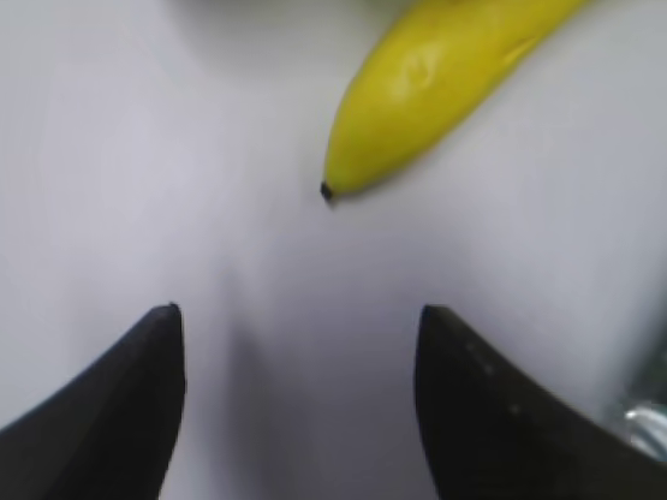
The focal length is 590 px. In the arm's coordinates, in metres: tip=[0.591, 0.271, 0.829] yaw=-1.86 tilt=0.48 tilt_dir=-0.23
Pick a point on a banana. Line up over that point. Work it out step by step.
Banana: at (456, 46)
Where the gripper would land: (300, 315)
Gap right in the picture ≈ 0.041 m
Gap up in the picture ≈ 0.073 m
Picture right, in the arm's axes = (cos(yaw), sin(yaw)) = (cos(-1.86), sin(-1.86)) = (-0.285, -0.958)
Picture up, in the arm's axes = (-sin(yaw), cos(yaw)) = (0.958, -0.285)
Move = gap right * picture right + gap up * picture up = 0.041 * (-0.285, -0.958) + 0.073 * (0.958, -0.285) = (0.058, -0.060) m
New position = tip + move = (0.591, 0.271) + (0.058, -0.060) = (0.649, 0.211) m
Length of the move = sqrt(0.058^2 + (-0.060)^2) = 0.083 m
Already lined up (within 0.02 m)? 0.083 >= 0.02, so no
